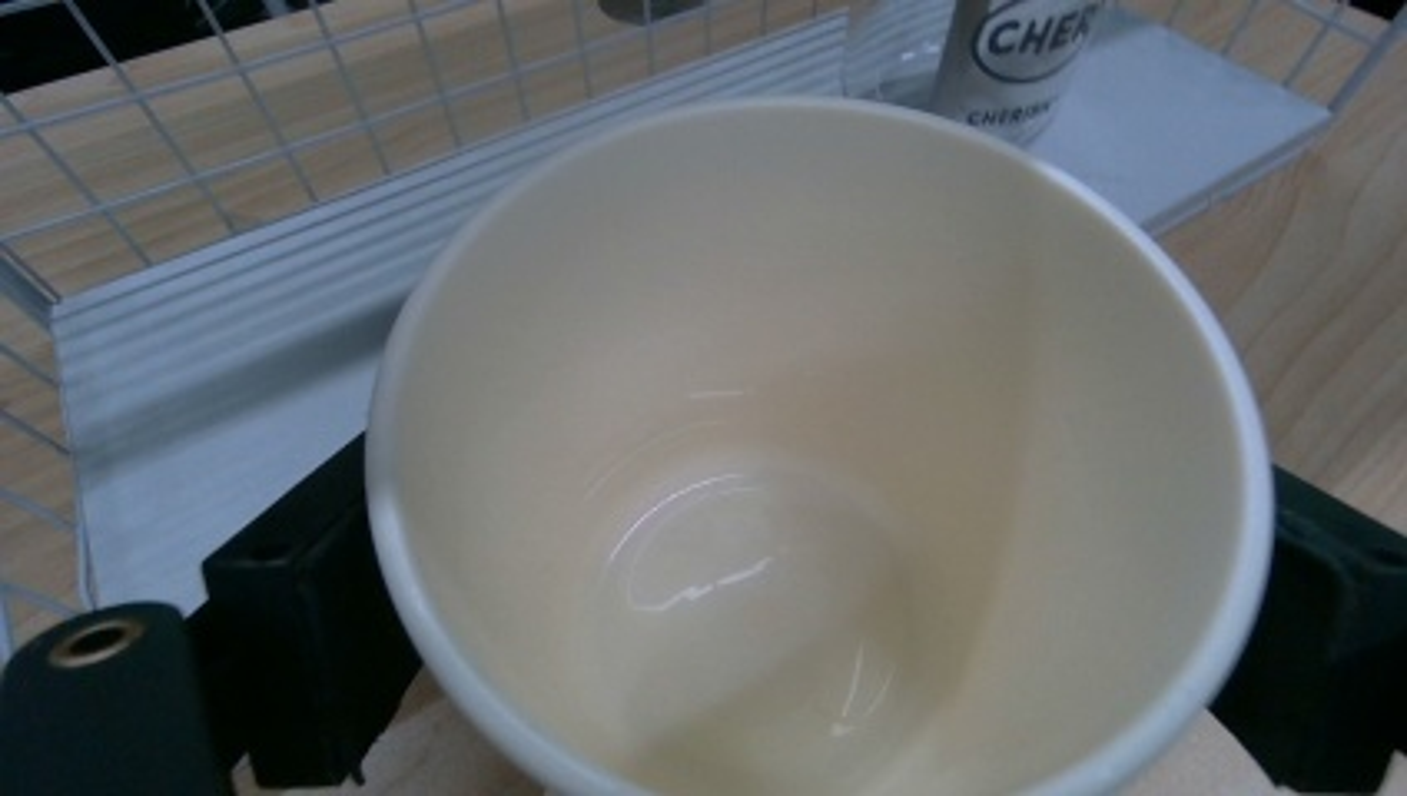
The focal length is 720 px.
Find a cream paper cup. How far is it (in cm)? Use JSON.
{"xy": [798, 482], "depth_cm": 13.5}
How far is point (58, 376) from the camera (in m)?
0.213
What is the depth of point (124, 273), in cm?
23.5
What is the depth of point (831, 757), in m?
0.106
